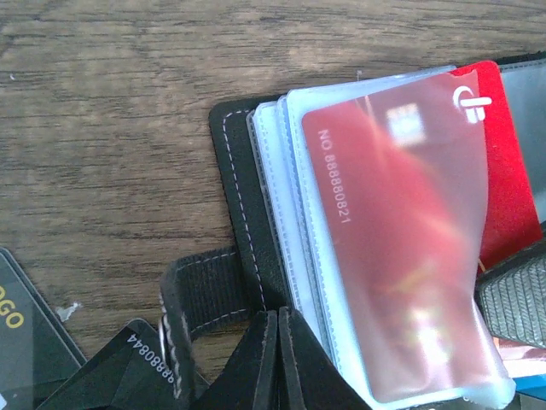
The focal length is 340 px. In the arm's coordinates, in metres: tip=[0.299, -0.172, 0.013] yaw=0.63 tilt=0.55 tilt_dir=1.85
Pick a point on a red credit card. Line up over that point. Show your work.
Red credit card: at (398, 153)
Where the gripper would land: (275, 325)
Error right in the image ≈ 0.032 m
Error up in the image ≈ 0.049 m
Image right, in the arm's axes = (cos(yaw), sin(yaw)) = (cos(0.63), sin(0.63)) = (0.808, 0.589)
Image up, in the arm's axes = (-sin(yaw), cos(yaw)) = (-0.589, 0.808)
Move = error right × image right + error up × image up = 0.032 × (0.808, 0.589) + 0.049 × (-0.589, 0.808) = (-0.003, 0.058) m
New position = tip + move = (0.299, -0.172) + (-0.003, 0.058) = (0.296, -0.114) m
Length of the move = √((-0.003)² + 0.058²) = 0.058 m
Lined up already (within 0.02 m)? 0.058 ≥ 0.02, so no
